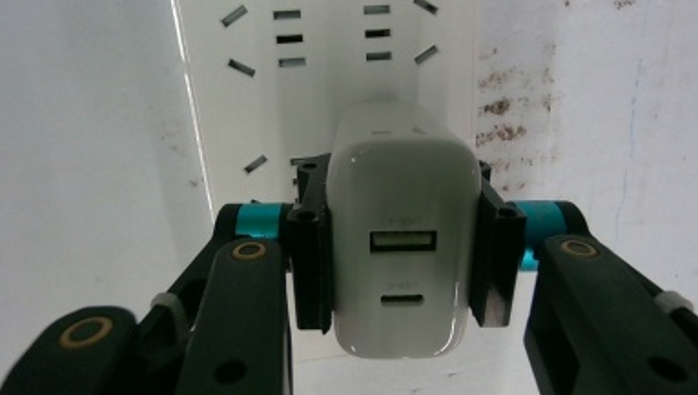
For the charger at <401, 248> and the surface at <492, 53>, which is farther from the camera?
The surface at <492, 53>, by depth.

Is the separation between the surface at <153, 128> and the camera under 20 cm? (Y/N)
Y

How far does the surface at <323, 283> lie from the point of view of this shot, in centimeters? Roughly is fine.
Estimated at 9 cm.

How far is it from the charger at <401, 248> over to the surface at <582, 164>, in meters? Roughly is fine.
It's about 0.12 m.

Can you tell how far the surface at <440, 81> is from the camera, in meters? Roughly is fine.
0.12 m or so.

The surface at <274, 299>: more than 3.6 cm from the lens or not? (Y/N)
Y

